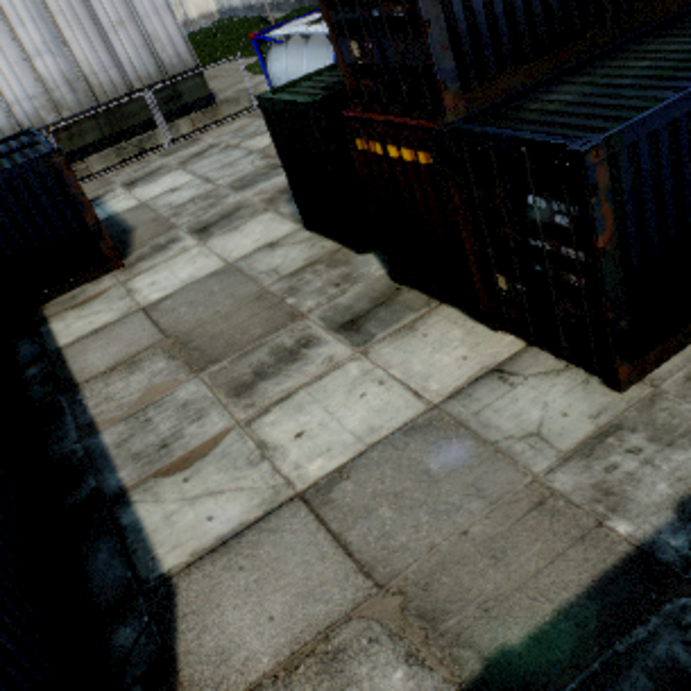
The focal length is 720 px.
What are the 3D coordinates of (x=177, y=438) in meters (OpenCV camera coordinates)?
(-2.38, 1.34, 10.68)

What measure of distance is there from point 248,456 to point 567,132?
5658 mm

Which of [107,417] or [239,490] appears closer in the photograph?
[239,490]

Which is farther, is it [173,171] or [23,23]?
[23,23]

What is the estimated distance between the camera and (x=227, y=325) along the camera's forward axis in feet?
43.7

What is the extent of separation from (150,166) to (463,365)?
64.5 feet

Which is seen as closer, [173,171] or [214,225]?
[214,225]

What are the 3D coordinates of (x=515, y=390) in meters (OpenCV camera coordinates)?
(2.17, 0.57, 9.01)

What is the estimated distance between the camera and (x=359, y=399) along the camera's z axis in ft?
32.7

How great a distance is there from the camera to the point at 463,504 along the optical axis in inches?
303

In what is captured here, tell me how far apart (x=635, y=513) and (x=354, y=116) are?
22.7 ft

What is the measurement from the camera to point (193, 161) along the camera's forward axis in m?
24.9

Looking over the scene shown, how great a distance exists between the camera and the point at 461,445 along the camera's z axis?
8.50 metres

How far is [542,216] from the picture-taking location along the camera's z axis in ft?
26.3

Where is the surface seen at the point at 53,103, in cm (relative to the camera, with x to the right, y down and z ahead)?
(-1078, -904, 2798)

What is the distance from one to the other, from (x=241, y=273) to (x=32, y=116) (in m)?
17.1

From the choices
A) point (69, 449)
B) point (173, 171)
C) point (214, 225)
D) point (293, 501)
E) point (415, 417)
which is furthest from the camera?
point (173, 171)

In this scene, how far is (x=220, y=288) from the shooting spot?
48.7 feet

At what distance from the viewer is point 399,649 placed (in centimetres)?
650

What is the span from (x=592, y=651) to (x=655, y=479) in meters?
2.03

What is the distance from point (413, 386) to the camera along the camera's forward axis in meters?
9.82

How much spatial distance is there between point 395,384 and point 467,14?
189 inches

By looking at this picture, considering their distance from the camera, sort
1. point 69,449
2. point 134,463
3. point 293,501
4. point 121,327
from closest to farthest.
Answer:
point 293,501, point 134,463, point 69,449, point 121,327
